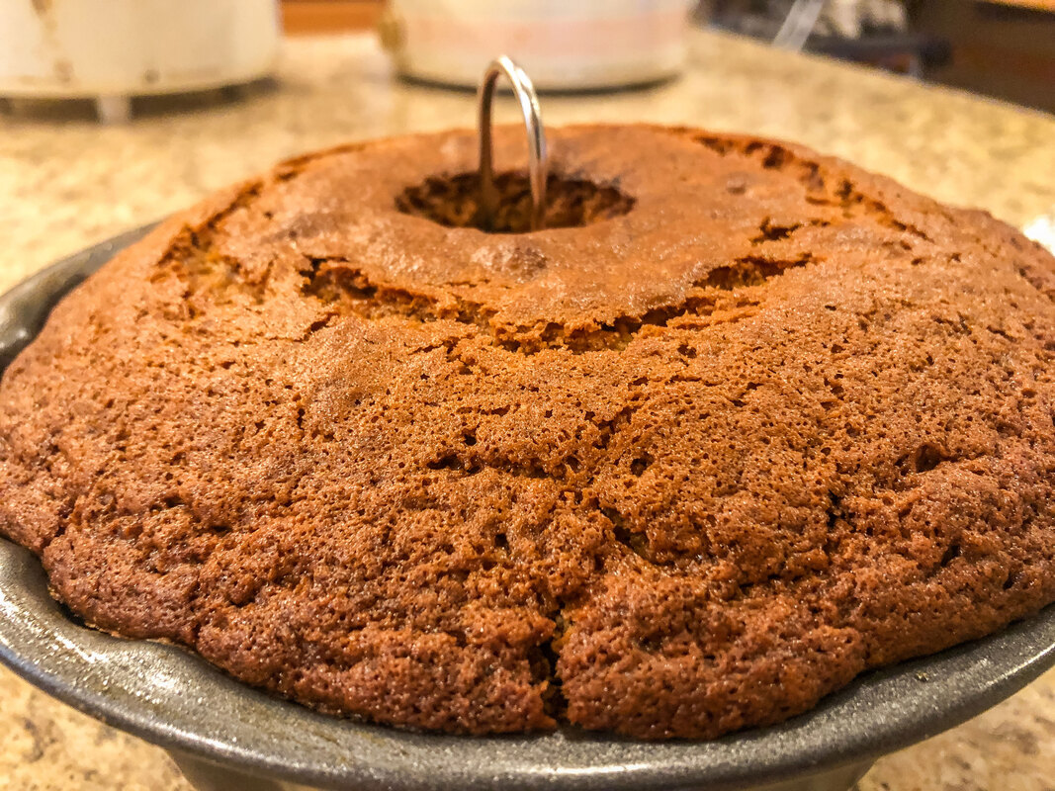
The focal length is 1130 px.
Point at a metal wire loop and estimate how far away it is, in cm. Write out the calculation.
Location: (533, 141)
Edge pixels: (503, 55), (533, 230)
Span in pixels = sqrt((533 - 503)^2 + (230 - 55)^2) = 178 px
Physical span ≈ 4.0 cm
Distance from the camera = focal length * physical span / span in pixels = 1130 * 4.0 / 178 = 25.4 cm
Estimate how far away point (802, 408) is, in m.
0.20
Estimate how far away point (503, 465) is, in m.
0.20
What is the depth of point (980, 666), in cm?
18.3
